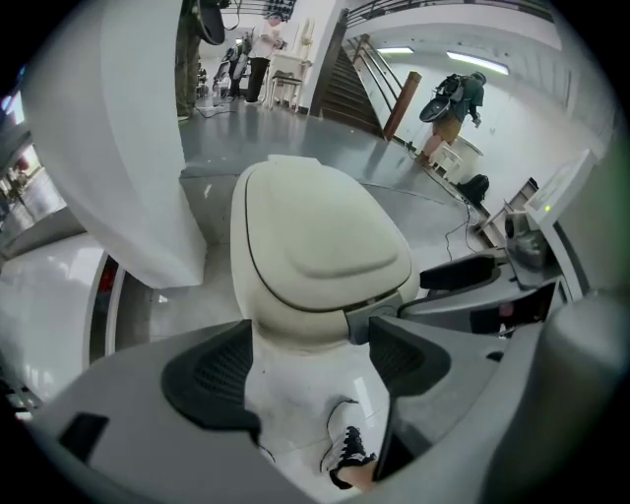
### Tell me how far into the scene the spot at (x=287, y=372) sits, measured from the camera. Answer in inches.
14.4

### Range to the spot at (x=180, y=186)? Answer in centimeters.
30.3

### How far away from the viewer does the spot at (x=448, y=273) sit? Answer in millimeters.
143

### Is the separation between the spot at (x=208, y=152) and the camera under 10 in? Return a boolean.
False

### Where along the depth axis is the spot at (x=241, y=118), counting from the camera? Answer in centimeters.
83.1

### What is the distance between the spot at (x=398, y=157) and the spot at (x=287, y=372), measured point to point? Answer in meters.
1.866

